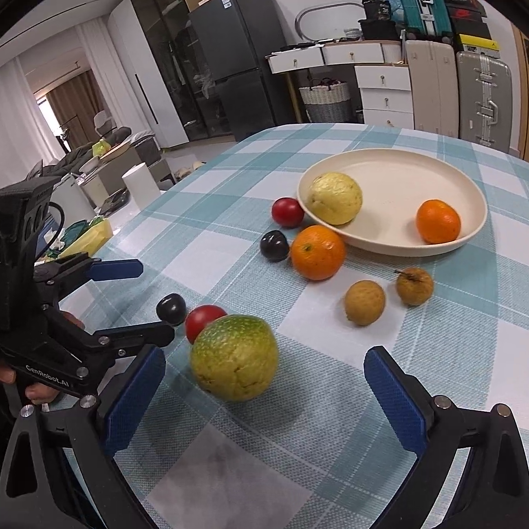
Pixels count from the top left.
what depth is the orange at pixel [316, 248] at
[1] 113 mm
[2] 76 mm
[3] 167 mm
[3]
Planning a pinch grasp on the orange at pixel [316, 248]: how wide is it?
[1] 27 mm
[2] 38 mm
[2]
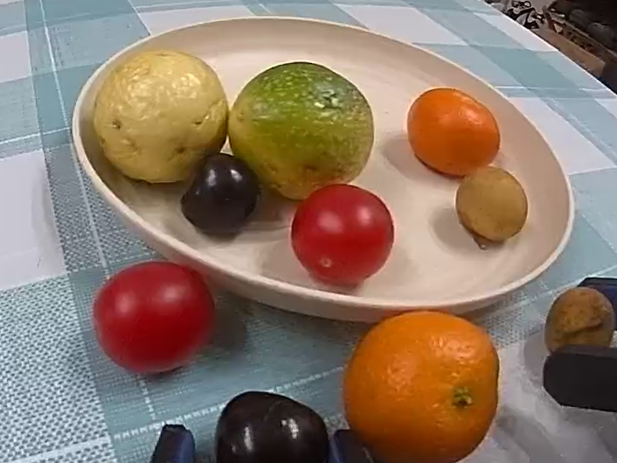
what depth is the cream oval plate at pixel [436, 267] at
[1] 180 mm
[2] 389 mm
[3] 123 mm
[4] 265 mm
[1]
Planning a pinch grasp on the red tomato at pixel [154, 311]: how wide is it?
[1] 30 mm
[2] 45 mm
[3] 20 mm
[1]
